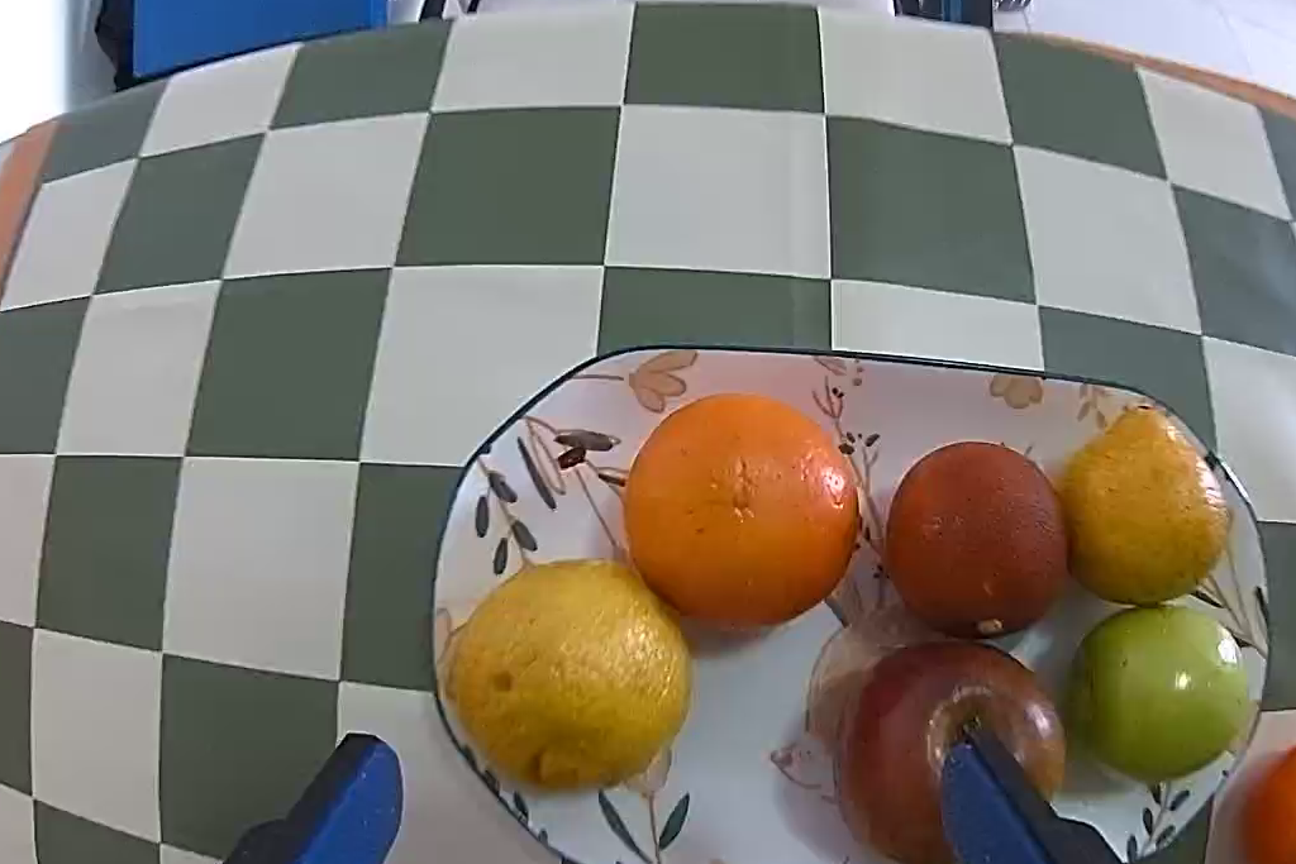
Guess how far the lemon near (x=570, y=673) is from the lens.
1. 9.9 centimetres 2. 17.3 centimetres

2.

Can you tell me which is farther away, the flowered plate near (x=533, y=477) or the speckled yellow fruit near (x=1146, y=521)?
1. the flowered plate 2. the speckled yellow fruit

1.

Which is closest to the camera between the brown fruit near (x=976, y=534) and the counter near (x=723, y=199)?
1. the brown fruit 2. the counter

1.

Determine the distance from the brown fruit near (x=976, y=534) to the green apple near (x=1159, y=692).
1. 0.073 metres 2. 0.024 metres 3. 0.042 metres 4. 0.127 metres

1.

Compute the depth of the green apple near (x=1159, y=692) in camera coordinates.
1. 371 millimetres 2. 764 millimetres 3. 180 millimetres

3.

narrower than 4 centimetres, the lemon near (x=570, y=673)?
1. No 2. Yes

1.

